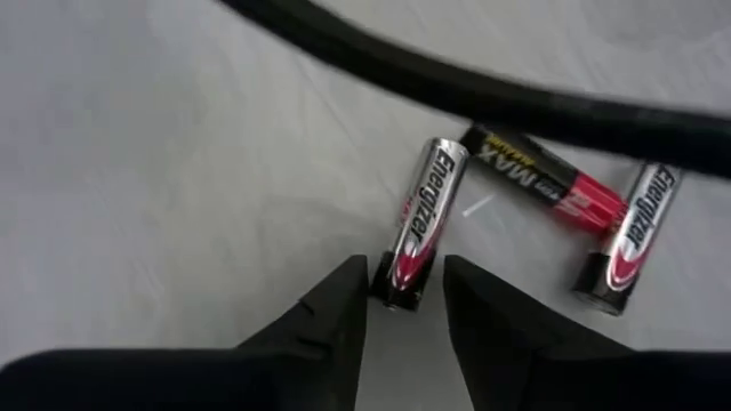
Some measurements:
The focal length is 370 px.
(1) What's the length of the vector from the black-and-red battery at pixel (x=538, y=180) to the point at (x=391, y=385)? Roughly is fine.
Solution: Around 0.07 meters
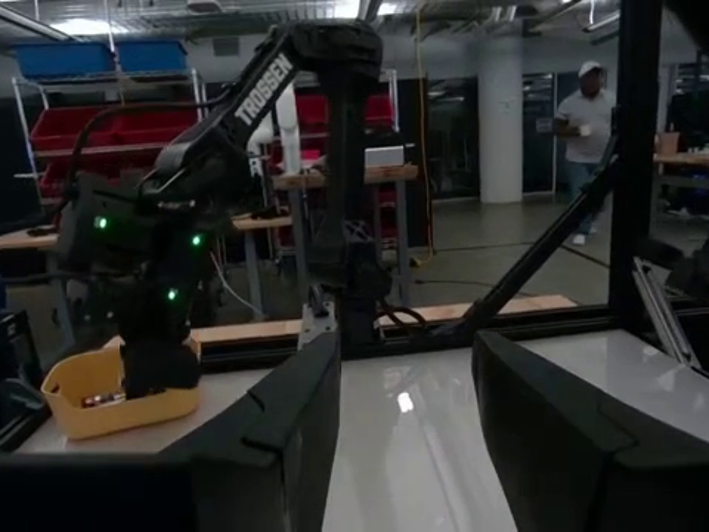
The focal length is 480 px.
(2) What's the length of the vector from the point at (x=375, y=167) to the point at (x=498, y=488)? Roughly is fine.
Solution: Around 2.40 meters
